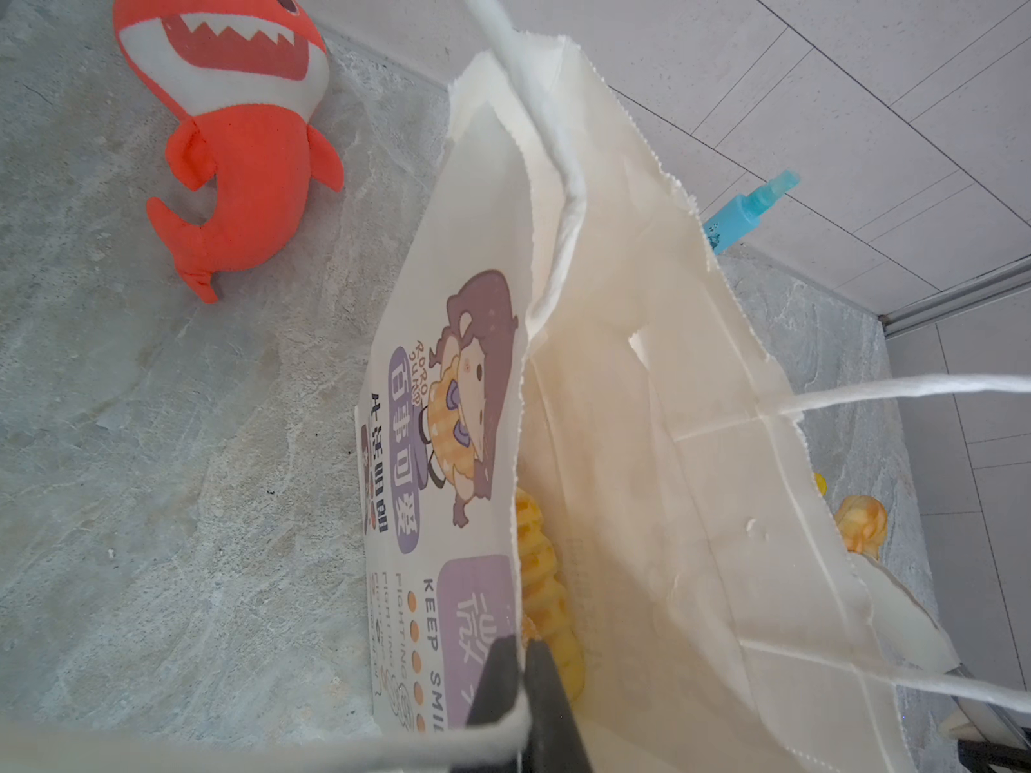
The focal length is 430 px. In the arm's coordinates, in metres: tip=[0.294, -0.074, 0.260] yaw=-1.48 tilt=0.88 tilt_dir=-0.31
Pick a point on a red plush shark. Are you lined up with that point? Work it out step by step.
Red plush shark: at (229, 60)
Going straight down, the gripper lands at: (445, 629)
Error right in the image ~ -0.123 m
Error up in the image ~ 0.306 m
Image right, in the arm's axes = (cos(yaw), sin(yaw)) = (cos(-1.48), sin(-1.48)) = (0.091, -0.996)
Image up, in the arm's axes = (-sin(yaw), cos(yaw)) = (0.996, 0.091)
Move = error right * image right + error up * image up = -0.123 * (0.091, -0.996) + 0.306 * (0.996, 0.091) = (0.294, 0.150) m
Goal = tip + move = (0.294, -0.074) + (0.294, 0.150) = (0.588, 0.076) m
Length of the move = sqrt(0.294**2 + 0.150**2) = 0.330 m
Lined up (within 0.02 m)? 0.330 >= 0.02, so no
